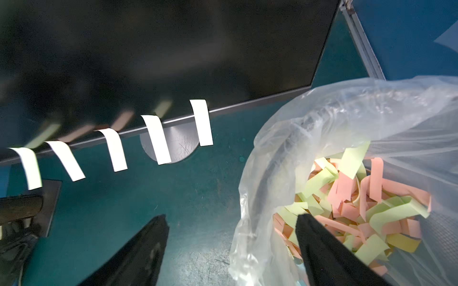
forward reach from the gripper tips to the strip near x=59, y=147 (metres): 0.160
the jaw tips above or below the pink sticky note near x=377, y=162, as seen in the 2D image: below
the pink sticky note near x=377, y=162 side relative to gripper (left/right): right
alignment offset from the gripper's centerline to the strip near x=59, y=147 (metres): 0.277 left and 0.044 down
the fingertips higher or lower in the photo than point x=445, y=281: higher
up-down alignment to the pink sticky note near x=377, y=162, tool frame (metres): 0.055 down
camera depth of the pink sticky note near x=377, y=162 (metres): 0.244
